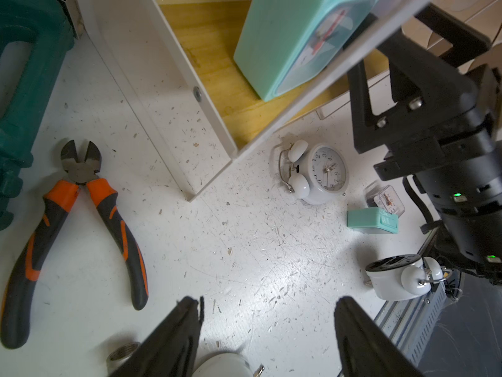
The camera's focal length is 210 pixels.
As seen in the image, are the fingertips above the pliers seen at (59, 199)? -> No.
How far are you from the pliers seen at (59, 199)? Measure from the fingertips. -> 197mm.
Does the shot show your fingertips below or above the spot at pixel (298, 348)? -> Above.
